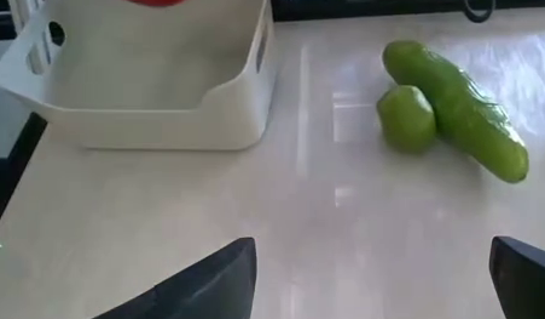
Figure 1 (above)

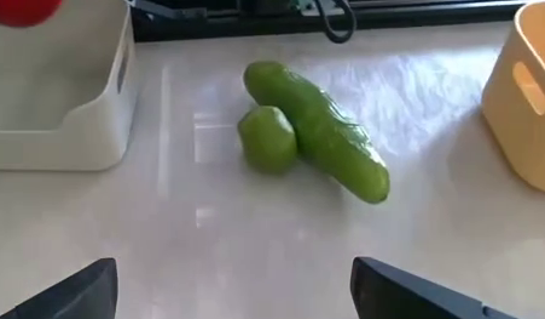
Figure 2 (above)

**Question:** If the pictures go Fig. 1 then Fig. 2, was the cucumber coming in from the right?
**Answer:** Yes

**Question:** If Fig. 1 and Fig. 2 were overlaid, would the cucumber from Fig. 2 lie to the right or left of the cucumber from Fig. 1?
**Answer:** Left

